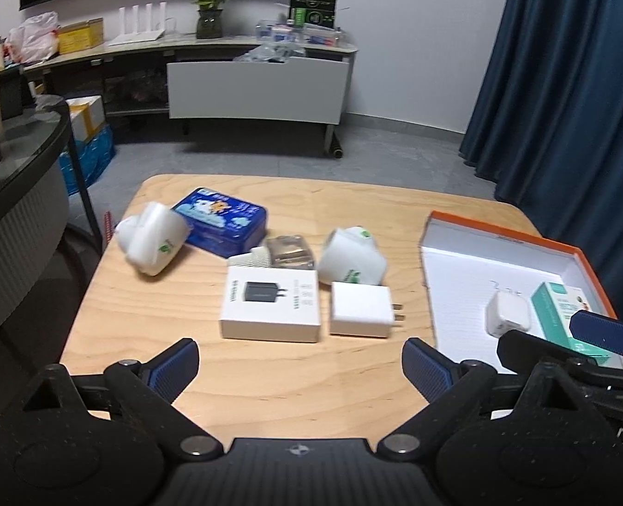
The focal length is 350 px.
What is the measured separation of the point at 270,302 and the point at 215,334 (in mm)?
52

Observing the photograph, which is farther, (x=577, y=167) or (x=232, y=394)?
(x=577, y=167)

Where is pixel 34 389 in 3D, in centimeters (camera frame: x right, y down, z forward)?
(-7.6, 3.7, 6.6)

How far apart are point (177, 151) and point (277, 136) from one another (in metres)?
0.427

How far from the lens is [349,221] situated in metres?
0.396

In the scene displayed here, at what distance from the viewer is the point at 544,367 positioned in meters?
0.085

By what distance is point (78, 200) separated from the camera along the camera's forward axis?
937 millimetres

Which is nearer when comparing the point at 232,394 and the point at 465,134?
the point at 232,394

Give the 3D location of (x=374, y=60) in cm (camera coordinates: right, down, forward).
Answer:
(29.7, -89.5, 140.4)

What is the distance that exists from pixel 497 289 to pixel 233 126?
1382 millimetres

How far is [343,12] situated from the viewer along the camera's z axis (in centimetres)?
123.7

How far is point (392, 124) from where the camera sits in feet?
5.362

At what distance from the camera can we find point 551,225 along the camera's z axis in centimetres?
109.5

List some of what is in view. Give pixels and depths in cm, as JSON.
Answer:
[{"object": "white charger box", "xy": [269, 303], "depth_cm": 26.0}, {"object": "white plug adapter", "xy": [362, 309], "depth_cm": 26.9}, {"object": "wooden table", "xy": [285, 392], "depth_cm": 23.3}, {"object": "orange-rimmed tray", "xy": [580, 260], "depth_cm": 34.2}]

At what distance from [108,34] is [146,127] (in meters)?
0.510

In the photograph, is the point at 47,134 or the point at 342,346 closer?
the point at 342,346

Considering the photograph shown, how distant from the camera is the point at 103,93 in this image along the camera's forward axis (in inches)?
41.10

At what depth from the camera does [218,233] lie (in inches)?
12.19
